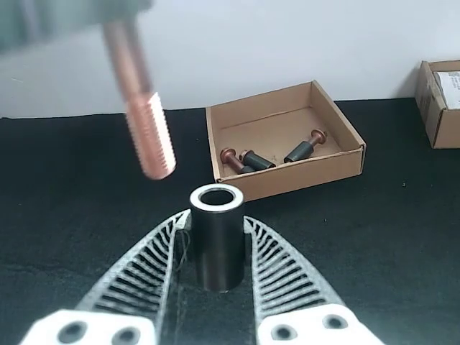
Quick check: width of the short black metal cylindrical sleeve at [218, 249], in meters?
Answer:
0.019 meters
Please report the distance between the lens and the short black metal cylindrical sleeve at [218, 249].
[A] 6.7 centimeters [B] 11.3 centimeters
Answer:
[B] 11.3 centimeters
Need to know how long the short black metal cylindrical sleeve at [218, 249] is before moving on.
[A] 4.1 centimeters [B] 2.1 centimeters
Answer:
[A] 4.1 centimeters
